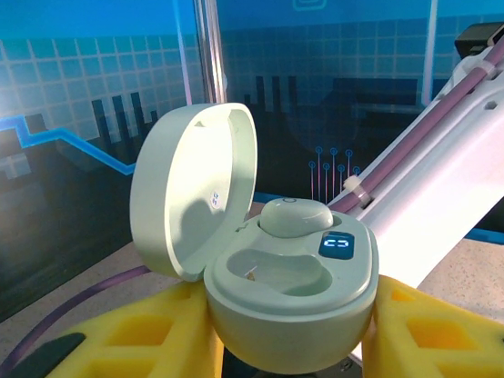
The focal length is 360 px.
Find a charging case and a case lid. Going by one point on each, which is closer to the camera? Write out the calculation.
Charging case: at (289, 303), depth ≈ 6.5 cm
Case lid: at (194, 176), depth ≈ 9.3 cm
Compare the depths: 6.5 < 9.3
Answer: charging case
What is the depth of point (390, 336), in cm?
6.2
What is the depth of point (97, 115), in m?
0.642
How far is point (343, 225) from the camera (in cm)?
10.1
